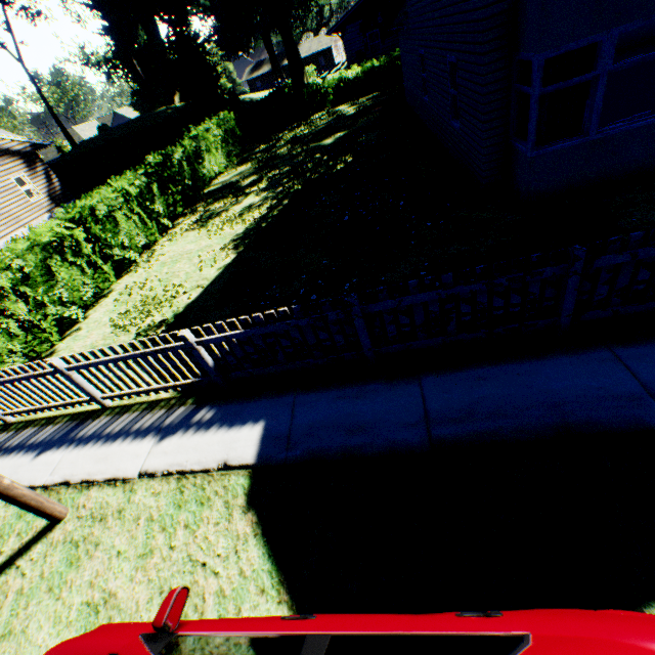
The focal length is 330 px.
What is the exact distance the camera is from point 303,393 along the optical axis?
15.7 feet

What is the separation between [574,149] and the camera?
20.3ft

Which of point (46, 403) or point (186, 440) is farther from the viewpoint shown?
point (46, 403)

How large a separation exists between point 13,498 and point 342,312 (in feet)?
15.0

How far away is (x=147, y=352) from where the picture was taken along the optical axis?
5039 millimetres

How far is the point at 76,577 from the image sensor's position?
3.75 m

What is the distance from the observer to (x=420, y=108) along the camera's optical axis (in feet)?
48.7

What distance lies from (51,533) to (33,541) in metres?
0.26

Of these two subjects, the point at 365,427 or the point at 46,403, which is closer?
the point at 365,427

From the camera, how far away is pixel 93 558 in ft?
12.7

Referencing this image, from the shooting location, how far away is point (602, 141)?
608cm

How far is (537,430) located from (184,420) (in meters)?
4.76

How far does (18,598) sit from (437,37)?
47.0 ft

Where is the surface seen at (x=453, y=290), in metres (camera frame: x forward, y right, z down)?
(3.96, 1.53, -0.45)

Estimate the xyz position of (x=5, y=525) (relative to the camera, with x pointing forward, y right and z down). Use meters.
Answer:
(4.62, -4.54, 2.79)

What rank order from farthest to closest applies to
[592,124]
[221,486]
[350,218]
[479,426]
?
[350,218] → [592,124] → [221,486] → [479,426]

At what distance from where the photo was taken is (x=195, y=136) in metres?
16.8

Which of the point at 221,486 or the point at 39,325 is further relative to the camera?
the point at 39,325

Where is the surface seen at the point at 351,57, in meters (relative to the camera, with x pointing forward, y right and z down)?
(28.80, 2.11, -23.71)

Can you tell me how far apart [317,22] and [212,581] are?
10694cm

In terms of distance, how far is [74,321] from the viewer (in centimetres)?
904

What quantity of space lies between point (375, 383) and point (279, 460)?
1.60m

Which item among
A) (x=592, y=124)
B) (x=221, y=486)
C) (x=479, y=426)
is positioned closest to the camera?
(x=479, y=426)
